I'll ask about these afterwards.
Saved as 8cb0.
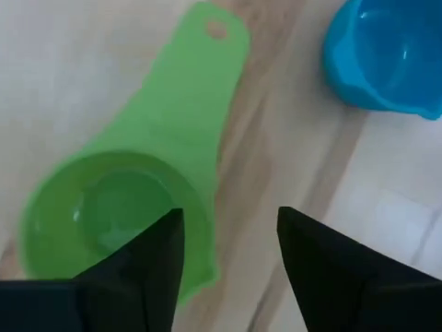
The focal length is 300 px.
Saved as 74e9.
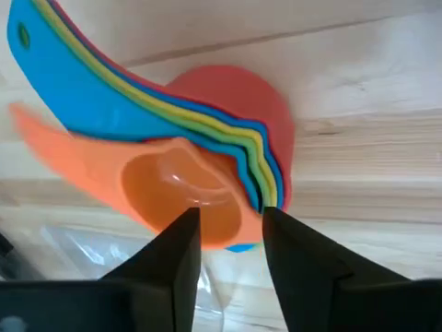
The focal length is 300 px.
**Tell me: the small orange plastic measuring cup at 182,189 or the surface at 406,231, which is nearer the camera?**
The small orange plastic measuring cup at 182,189

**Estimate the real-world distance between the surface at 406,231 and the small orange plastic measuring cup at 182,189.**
147 millimeters

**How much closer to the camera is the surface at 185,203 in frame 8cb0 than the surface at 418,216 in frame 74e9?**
58 millimeters

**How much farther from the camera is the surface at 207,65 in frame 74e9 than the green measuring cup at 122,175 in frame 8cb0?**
38 millimeters

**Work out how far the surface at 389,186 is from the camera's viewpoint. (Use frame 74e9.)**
177 millimeters

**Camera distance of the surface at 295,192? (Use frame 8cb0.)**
168 millimeters

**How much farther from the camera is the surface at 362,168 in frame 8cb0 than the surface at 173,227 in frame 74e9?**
91 millimeters

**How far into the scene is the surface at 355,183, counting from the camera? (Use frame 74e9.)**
182 millimeters

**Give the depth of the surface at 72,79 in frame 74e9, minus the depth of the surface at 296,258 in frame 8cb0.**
24 millimeters

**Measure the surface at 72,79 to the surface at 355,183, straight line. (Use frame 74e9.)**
161 millimeters

